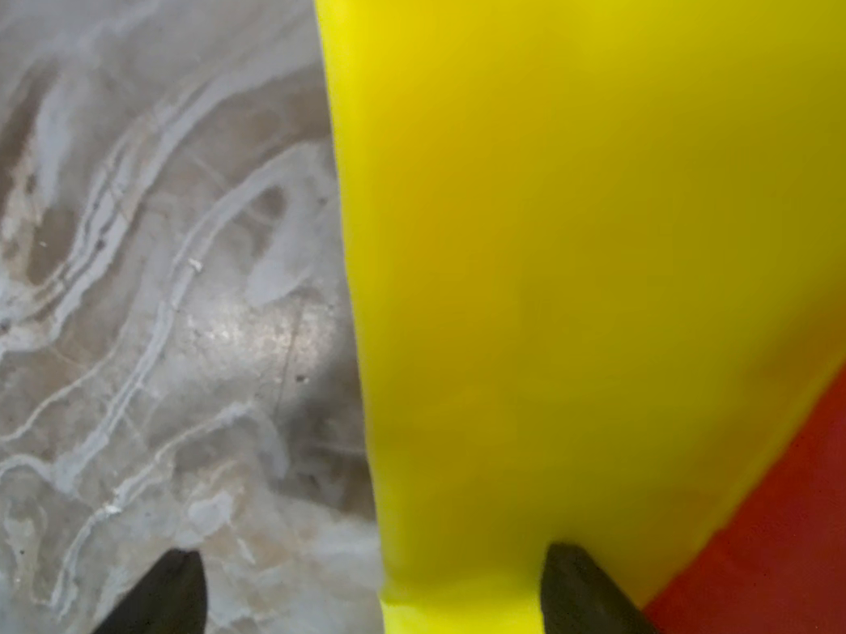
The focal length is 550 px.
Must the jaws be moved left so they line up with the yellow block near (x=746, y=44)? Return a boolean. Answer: False
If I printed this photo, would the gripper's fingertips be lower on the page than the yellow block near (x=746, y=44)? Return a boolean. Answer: True
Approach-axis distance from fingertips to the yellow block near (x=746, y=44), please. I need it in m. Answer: 0.009 meters
